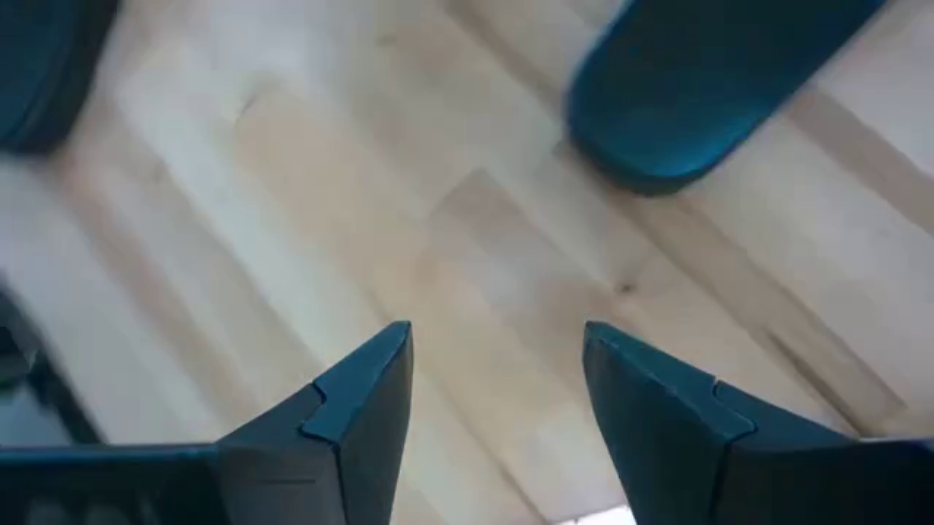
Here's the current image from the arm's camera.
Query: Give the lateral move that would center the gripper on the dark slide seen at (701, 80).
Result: Right by 0.085 meters.
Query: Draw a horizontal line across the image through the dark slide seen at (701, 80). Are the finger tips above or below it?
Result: Below.
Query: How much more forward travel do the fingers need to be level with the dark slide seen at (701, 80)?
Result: 0.110 meters.
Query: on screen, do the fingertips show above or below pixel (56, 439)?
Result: Above.
